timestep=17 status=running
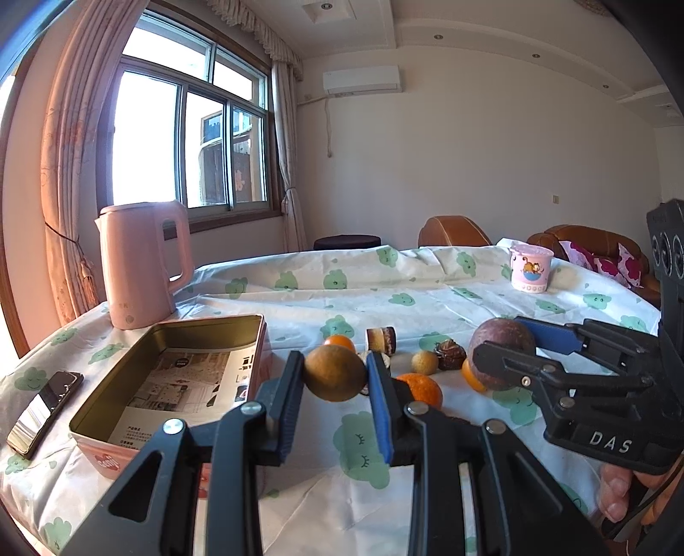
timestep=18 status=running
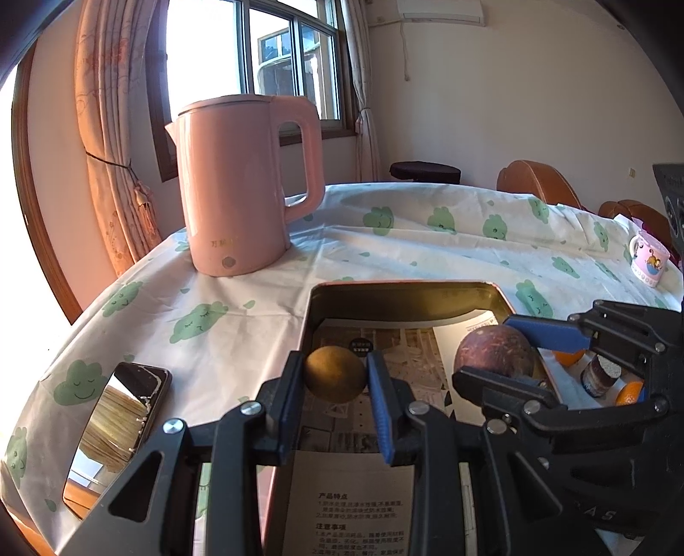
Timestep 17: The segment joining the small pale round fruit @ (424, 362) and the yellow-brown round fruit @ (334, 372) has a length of 15.7 centimetres.
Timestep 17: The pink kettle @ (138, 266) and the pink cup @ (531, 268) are 71.5 centimetres apart.
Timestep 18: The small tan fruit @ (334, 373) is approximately 2.8 centimetres in width.
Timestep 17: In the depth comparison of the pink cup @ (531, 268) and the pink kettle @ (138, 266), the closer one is the pink kettle.
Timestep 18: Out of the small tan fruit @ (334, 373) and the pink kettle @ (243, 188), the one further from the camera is the pink kettle.
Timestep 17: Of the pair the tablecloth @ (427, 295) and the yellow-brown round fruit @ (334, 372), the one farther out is the tablecloth.
